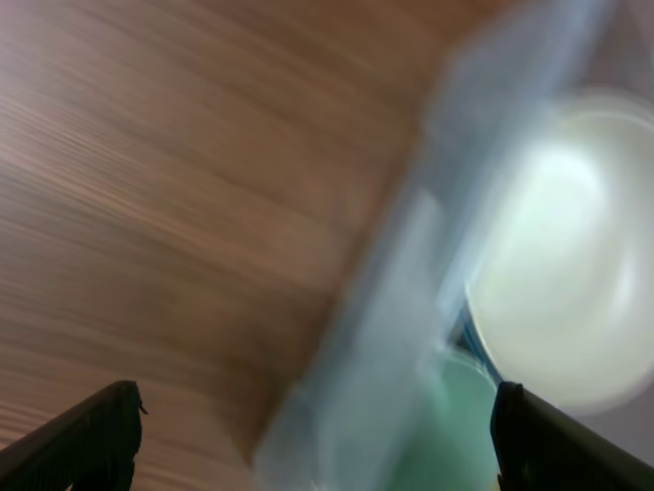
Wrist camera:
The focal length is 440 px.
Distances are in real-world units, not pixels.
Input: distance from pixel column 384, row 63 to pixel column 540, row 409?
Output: 28 centimetres.
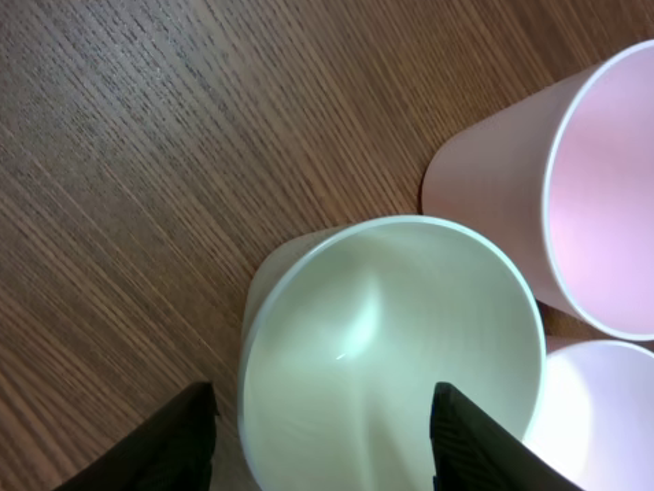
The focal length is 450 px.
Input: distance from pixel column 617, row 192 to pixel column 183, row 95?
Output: 16 centimetres.
